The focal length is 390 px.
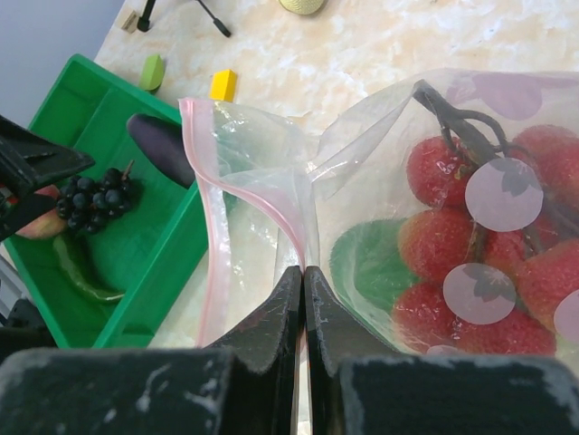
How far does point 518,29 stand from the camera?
0.290 metres

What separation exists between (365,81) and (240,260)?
0.199 m

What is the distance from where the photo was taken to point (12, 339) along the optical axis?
44.2 centimetres

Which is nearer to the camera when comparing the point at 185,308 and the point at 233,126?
the point at 233,126

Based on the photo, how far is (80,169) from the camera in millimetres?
390

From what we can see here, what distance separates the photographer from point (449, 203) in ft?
0.481

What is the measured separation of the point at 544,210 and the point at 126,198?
0.427m

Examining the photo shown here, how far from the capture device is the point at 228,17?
497 millimetres

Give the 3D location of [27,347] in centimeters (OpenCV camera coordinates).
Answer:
(-29.0, 14.4, 44.8)

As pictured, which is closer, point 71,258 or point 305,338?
point 305,338

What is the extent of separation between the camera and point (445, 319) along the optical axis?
141 mm

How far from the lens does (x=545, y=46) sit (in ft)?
0.901

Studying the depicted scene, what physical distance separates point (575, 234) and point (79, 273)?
0.471 m

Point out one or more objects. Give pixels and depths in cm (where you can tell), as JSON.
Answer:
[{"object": "pink zipper", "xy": [216, 198]}, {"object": "yellow block", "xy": [223, 84], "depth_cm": 44.0}, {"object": "green block", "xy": [150, 70], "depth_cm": 53.1}, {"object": "zip-top bag", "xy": [366, 136]}]

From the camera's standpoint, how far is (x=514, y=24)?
293 mm

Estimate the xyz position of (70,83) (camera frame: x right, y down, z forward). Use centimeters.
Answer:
(-30.2, -18.4, 55.8)

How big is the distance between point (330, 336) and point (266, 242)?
27.0 cm

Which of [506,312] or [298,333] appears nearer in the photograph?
[298,333]
